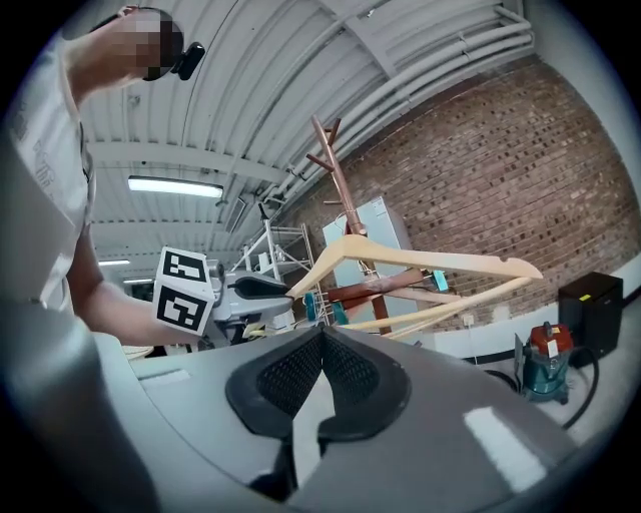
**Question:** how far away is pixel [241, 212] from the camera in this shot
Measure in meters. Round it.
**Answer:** 2.41 meters.

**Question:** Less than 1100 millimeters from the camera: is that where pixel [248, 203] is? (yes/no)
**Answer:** No.

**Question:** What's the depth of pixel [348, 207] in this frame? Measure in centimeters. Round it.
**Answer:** 41 centimeters.

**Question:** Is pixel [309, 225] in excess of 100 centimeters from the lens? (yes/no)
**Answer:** Yes.

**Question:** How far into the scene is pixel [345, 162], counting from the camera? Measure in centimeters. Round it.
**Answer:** 175 centimeters.

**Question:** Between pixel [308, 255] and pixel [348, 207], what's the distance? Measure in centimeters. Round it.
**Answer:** 176 centimeters.

